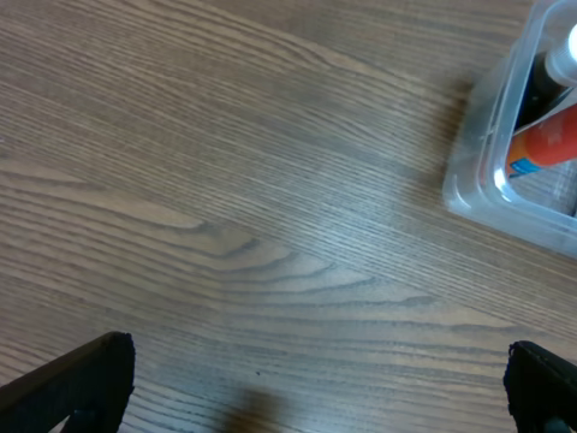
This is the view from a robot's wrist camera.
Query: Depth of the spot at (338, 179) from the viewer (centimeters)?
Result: 29.9 cm
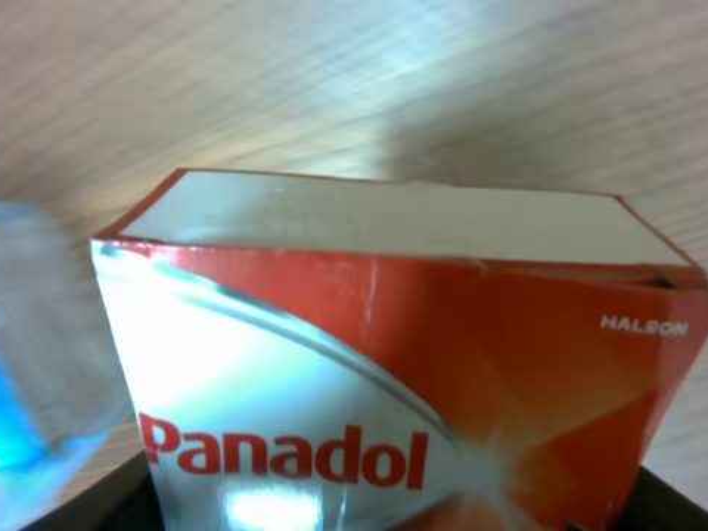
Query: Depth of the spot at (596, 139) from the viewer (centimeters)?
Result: 16.4 cm
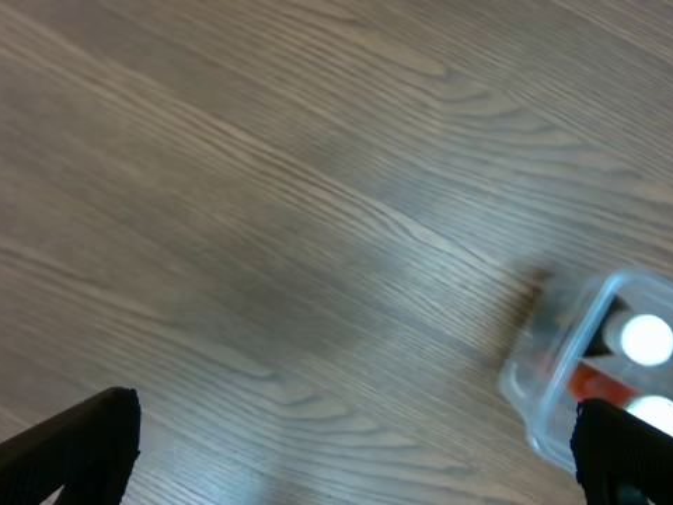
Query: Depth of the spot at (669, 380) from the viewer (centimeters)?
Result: 36.7 cm
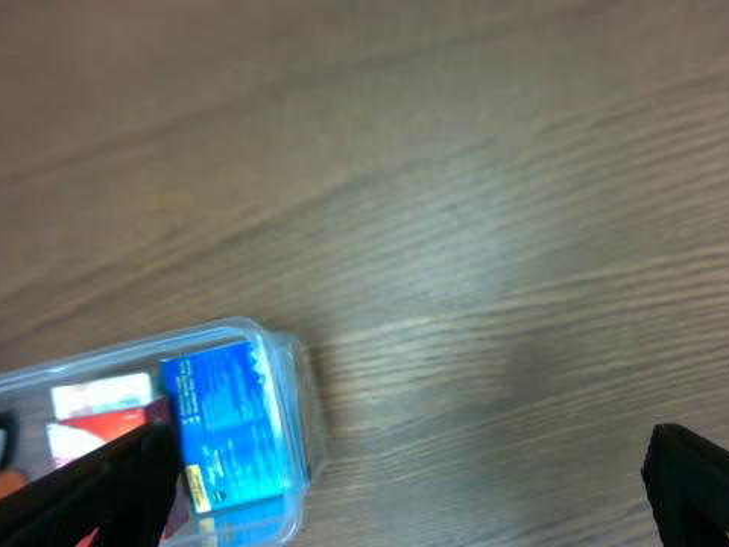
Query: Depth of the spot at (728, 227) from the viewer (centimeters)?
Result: 33.4 cm
